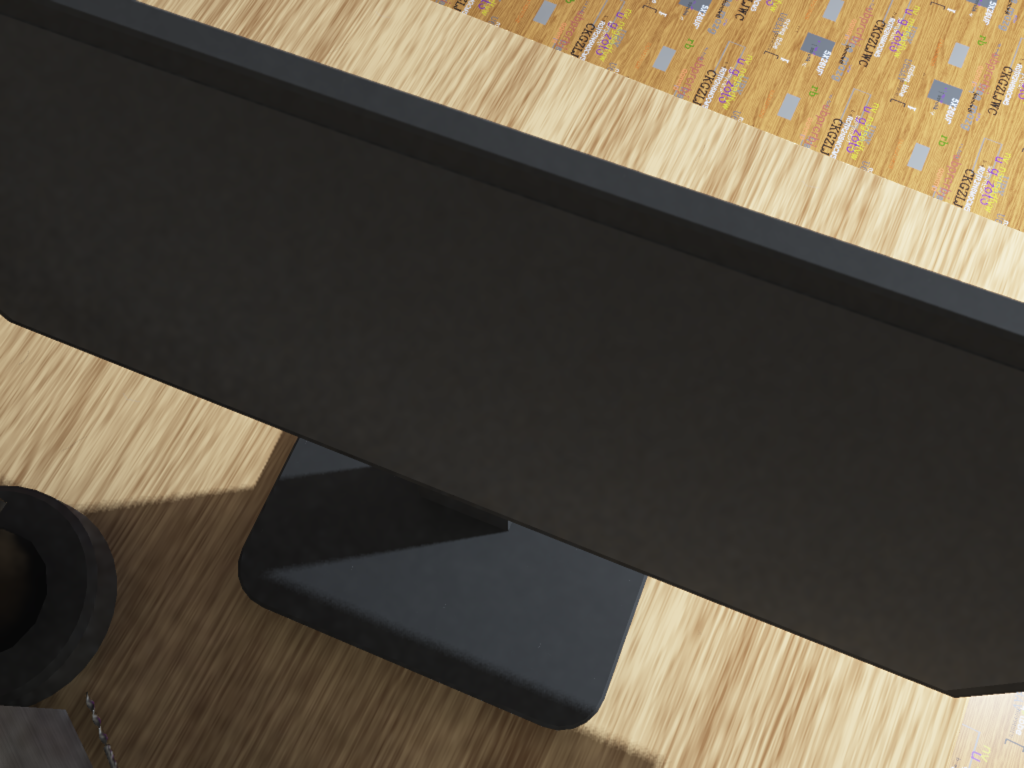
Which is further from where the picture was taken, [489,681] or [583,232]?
[489,681]

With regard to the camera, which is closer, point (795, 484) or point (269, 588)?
point (795, 484)

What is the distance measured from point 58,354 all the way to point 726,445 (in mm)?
479

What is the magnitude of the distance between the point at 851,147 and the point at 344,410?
122.5cm

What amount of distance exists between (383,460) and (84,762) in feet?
0.785

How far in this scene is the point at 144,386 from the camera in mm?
590

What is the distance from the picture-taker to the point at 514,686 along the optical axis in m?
0.519

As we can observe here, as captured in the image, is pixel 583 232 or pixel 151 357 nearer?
pixel 583 232

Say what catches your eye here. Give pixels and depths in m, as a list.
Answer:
- monitor (514, 368): 0.272 m

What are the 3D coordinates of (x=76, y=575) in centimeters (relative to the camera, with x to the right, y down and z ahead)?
(-23.4, 10.3, 51.5)

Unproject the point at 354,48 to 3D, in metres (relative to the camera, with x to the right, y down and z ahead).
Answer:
(-0.111, -0.237, 0.678)

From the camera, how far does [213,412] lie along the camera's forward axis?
58.4 centimetres

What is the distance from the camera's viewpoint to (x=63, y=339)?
1.614 ft

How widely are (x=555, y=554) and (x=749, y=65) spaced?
1.145 meters

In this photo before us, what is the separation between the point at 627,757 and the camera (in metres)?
0.516

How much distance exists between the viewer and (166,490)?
1.861 feet

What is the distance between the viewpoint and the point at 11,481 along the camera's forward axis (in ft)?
1.868

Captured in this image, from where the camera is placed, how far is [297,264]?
26.5 centimetres
